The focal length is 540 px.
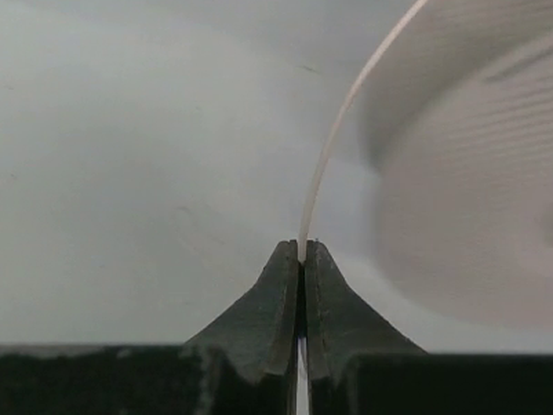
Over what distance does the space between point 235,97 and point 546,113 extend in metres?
0.32

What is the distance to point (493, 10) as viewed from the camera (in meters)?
0.18

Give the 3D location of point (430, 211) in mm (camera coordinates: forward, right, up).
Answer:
(212, 62, -2)

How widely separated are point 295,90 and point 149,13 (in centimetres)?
14.0

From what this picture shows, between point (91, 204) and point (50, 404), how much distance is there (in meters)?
0.36

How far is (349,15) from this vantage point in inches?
21.25

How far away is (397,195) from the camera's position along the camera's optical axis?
20.8 cm

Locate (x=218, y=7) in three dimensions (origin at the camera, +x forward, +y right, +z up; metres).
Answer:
(0.467, -0.050, 0.174)

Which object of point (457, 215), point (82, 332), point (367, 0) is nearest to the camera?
point (457, 215)

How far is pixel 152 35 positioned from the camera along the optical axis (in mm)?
431

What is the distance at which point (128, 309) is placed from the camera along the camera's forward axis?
376 millimetres

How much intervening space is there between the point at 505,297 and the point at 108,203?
0.876 feet

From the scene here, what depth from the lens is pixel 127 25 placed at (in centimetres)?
42.3

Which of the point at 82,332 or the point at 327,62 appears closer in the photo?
the point at 82,332

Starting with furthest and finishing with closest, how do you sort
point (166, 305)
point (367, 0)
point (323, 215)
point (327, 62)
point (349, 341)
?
point (367, 0) > point (327, 62) > point (323, 215) > point (166, 305) > point (349, 341)

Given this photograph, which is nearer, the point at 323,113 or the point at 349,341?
the point at 349,341

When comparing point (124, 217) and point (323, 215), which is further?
point (323, 215)

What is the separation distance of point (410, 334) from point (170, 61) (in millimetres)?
314

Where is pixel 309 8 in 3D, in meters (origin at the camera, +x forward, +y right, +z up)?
(0.516, 0.032, 0.192)

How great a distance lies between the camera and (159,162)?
0.41m

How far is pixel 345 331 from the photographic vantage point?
0.280ft

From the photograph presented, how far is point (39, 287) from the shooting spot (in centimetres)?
35.3

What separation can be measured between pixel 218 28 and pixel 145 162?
141 millimetres
